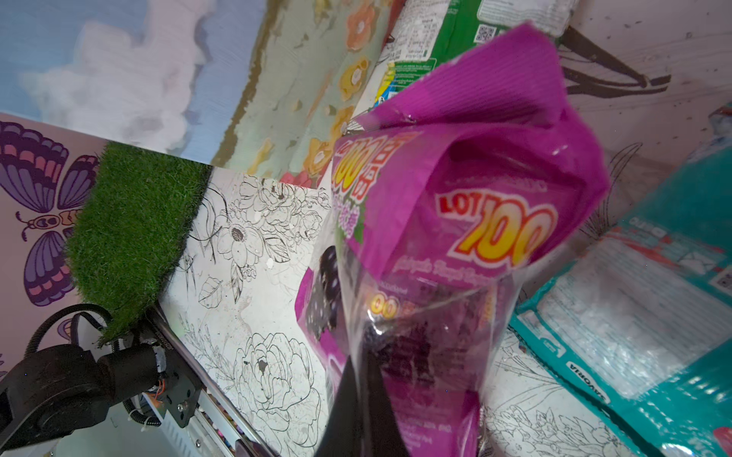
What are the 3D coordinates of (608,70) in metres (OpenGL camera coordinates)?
(0.168, 0.096, -0.173)

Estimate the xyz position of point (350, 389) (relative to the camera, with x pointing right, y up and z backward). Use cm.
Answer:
(-0.3, -4.6, -7.5)

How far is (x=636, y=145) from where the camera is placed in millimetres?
166

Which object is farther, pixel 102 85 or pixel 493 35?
pixel 493 35

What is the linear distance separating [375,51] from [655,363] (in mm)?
267

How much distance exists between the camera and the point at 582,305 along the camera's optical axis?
0.14 meters

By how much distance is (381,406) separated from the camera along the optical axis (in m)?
0.07

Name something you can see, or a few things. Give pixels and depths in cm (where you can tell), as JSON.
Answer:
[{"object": "teal packet", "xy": [653, 296], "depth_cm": 12.3}, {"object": "green packet", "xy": [456, 24], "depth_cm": 18.7}, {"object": "purple grape pouch", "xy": [456, 198]}]

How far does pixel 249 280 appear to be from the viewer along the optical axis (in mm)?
321

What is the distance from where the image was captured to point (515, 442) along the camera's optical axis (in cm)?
19.0

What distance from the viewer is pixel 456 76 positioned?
0.08 m

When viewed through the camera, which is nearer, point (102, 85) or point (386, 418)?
point (386, 418)

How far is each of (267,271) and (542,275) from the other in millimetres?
271

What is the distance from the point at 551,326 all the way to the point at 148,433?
57.5 cm

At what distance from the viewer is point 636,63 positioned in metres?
0.17

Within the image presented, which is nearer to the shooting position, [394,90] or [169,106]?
[169,106]

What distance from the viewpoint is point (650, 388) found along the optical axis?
121 mm

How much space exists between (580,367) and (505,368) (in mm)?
58
